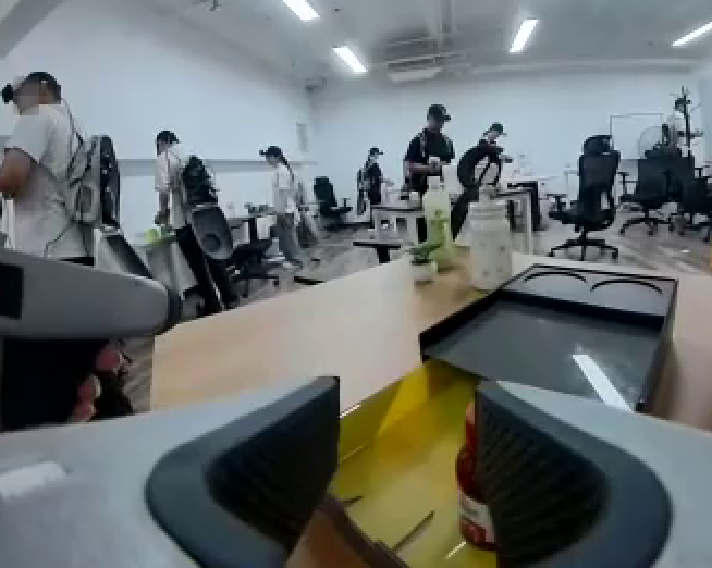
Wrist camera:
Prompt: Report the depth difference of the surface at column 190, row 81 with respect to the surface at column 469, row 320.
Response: Estimated 9.8 feet.

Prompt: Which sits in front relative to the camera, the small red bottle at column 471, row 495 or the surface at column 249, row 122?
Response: The small red bottle at column 471, row 495 sits closer.

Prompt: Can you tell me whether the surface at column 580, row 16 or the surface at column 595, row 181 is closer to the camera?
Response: The surface at column 595, row 181 is closest.

